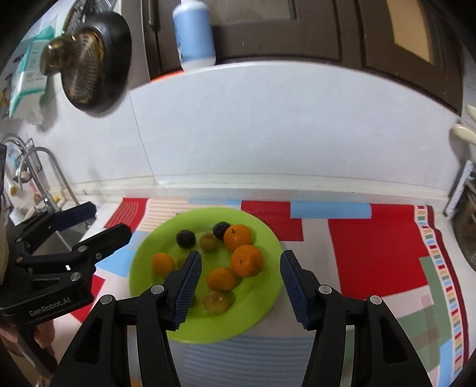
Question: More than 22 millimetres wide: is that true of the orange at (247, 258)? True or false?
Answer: true

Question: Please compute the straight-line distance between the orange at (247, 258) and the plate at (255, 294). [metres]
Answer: about 0.045 metres

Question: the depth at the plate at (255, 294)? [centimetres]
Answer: about 19.5 centimetres

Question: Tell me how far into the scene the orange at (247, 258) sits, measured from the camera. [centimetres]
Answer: about 20.8 centimetres

